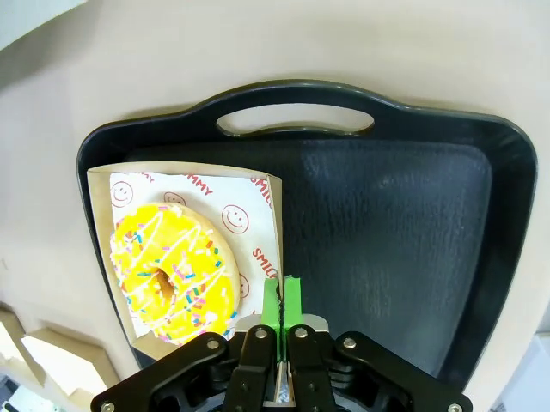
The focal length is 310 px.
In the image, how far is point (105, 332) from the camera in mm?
279

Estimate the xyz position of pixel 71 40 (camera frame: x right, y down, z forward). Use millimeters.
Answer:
(-154, -130, 174)

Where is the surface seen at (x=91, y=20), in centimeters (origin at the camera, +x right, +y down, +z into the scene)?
(-13.4, -14.0, 16.6)

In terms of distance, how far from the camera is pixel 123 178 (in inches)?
6.72

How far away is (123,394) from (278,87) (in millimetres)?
133

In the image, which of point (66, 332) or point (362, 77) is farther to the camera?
point (66, 332)

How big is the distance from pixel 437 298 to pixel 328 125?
144mm

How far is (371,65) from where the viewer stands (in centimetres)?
15.7

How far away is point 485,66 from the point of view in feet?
0.470

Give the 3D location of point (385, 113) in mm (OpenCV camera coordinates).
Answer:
(54, -50, 144)

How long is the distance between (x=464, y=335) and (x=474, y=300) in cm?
3.4

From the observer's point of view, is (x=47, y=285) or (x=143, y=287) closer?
(x=143, y=287)

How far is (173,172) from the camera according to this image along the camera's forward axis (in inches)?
6.36

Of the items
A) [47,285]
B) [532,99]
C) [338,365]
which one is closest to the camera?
[338,365]

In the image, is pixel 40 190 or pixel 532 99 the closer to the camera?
pixel 532 99

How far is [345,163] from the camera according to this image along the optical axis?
17.6cm

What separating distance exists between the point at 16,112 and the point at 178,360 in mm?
272

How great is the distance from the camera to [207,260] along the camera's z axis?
0.160 meters

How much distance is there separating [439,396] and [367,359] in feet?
0.091

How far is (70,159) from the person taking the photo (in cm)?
20.9

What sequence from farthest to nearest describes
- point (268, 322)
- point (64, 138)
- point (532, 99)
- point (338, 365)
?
point (64, 138) > point (532, 99) > point (268, 322) > point (338, 365)

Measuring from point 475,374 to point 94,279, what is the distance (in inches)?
14.70

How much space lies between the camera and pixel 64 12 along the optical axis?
0.541 ft
